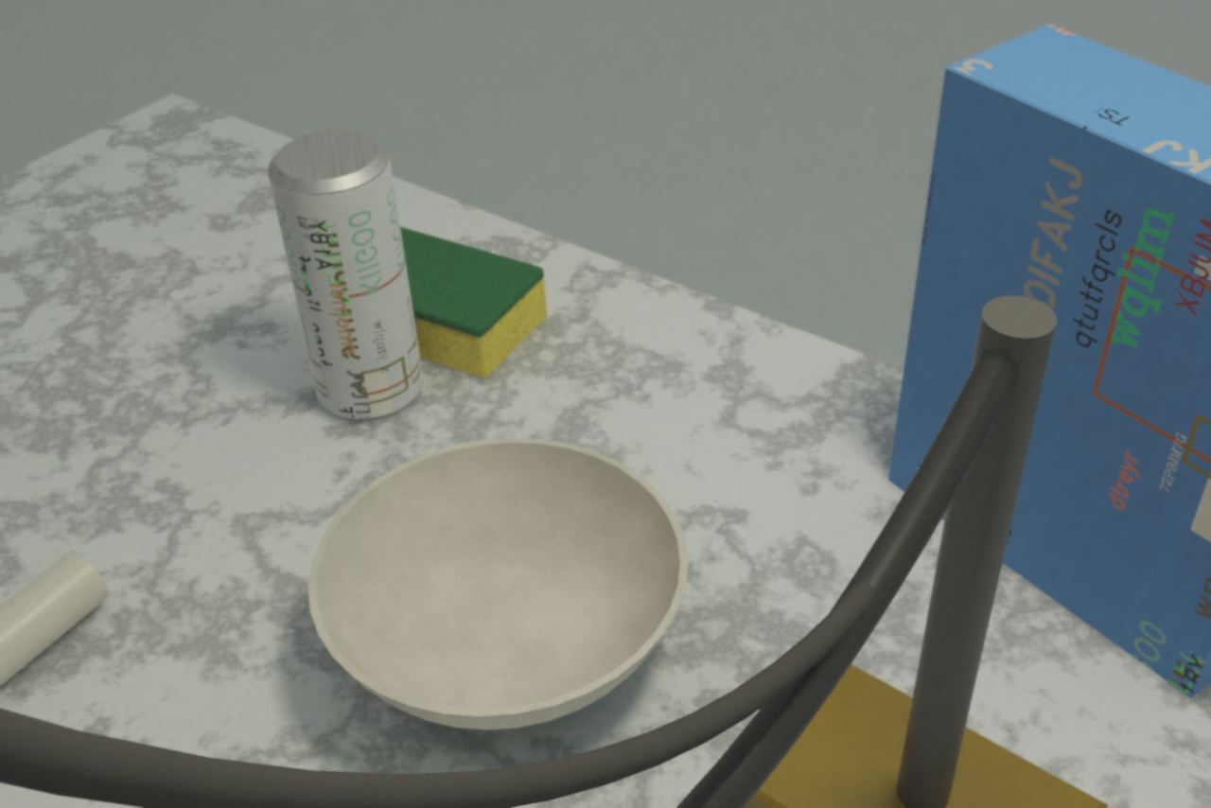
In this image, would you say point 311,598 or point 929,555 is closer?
point 311,598

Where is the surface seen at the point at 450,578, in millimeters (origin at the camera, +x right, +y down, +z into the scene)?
(-65, 74, 559)

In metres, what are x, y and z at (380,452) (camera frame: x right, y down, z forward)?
(-0.107, 0.023, 0.631)

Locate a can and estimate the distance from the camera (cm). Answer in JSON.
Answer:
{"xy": [348, 272], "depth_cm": 59.0}

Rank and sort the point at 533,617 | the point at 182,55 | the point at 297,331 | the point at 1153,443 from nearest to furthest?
the point at 1153,443 → the point at 533,617 → the point at 297,331 → the point at 182,55

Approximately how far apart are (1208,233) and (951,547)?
0.447ft

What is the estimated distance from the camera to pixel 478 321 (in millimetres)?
655

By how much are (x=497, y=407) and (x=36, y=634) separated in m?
0.233

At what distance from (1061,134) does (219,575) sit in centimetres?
38.2

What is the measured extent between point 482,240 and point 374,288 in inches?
7.07

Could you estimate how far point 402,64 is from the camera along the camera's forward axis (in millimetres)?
2425

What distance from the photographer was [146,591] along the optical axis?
0.566 metres

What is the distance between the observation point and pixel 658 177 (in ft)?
6.819

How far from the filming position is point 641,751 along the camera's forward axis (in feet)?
0.793

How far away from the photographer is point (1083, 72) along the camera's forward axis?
0.467m

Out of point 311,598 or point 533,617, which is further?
point 533,617

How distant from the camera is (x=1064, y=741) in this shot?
19.36 inches

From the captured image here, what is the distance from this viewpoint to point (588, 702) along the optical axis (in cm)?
47.3
